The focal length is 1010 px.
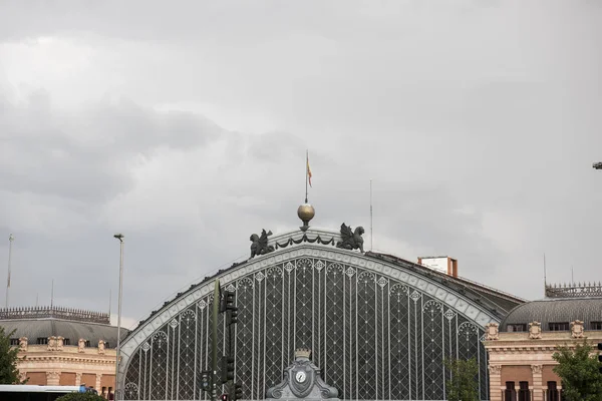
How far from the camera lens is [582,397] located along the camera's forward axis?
71750 millimetres

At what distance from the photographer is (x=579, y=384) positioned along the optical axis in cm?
7169

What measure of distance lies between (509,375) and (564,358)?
7440mm

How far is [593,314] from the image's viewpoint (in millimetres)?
78688

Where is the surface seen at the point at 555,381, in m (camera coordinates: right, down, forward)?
(19.49, 13.88, 77.69)

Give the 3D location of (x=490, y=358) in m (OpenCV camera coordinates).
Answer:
(14.88, 12.43, 79.75)

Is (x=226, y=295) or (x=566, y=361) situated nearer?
(x=226, y=295)

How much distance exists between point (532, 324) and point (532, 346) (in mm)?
1696

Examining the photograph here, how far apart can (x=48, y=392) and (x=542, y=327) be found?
38.5 meters

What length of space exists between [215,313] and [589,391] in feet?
113

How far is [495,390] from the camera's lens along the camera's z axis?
259 ft

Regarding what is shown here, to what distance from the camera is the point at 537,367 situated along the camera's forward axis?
256ft

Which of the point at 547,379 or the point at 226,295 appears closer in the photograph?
the point at 226,295

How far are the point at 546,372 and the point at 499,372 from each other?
11.8 ft

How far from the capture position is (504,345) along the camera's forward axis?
259 ft

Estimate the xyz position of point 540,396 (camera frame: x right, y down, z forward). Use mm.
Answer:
(18247, 14957, 77312)

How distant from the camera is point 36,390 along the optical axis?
76.2 metres

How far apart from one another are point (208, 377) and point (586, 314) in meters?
37.0

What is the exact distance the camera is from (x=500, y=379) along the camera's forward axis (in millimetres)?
79125

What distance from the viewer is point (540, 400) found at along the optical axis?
253ft

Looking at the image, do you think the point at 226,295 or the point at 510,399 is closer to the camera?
the point at 226,295
